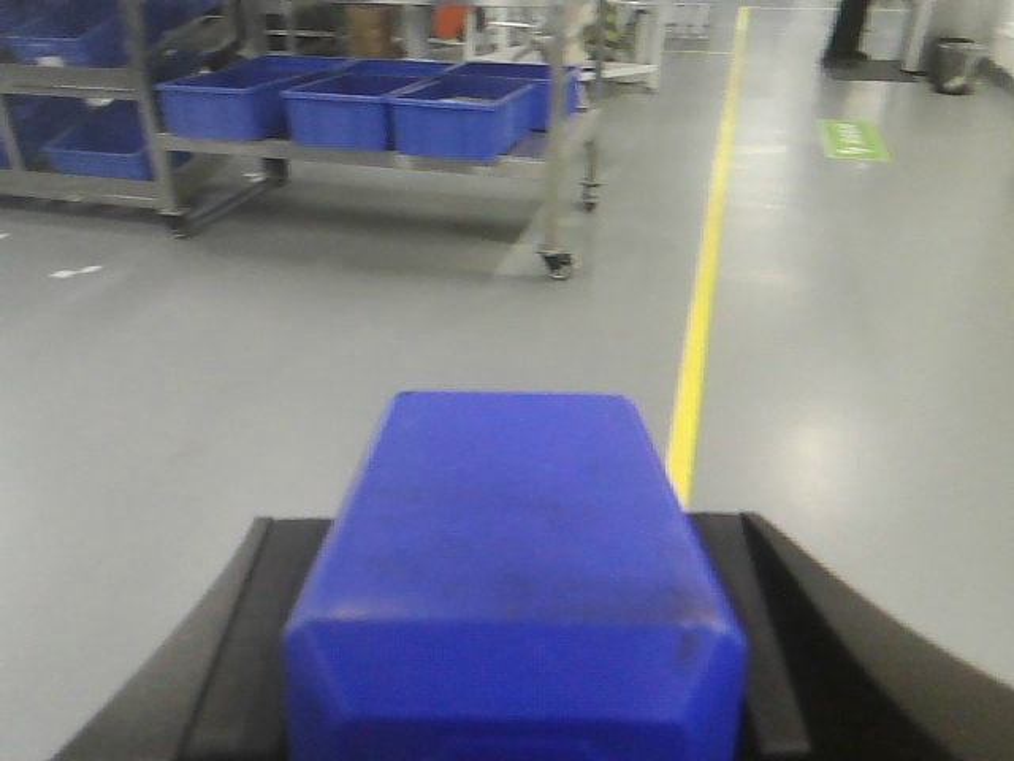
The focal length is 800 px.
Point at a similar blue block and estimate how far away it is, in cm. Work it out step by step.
Location: (512, 601)
Edge pixels: (308, 577), (715, 577)
Size in pixels = 715 − 308 = 407 px
Physical size ≈ 4.1 cm
Distance from the camera = focal length × physical size ÷ size in pixels = 800 × 4.1 ÷ 407 = 8.1 cm
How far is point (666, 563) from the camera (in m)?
0.082
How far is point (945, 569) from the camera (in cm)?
147.1
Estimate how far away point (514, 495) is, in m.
0.096
